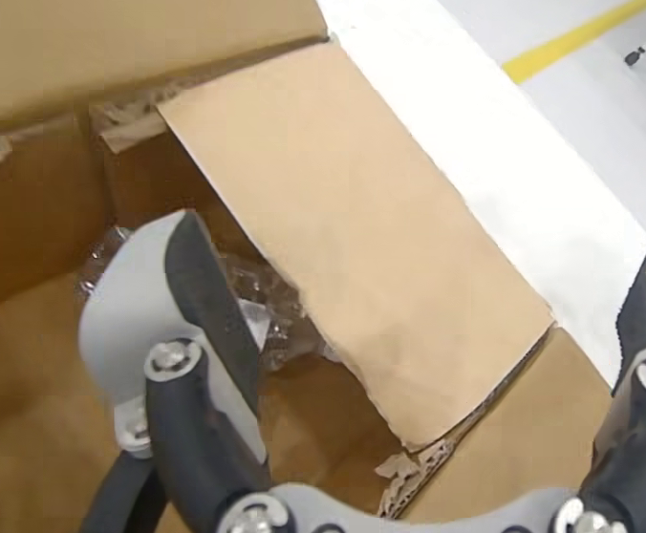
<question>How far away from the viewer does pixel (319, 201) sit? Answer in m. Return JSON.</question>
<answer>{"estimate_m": 0.250}</answer>
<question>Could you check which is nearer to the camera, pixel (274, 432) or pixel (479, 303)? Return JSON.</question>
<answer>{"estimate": "pixel (479, 303)"}</answer>
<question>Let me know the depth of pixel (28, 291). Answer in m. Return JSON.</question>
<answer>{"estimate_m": 0.341}</answer>
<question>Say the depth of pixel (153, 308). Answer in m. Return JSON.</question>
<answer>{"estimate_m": 0.085}</answer>
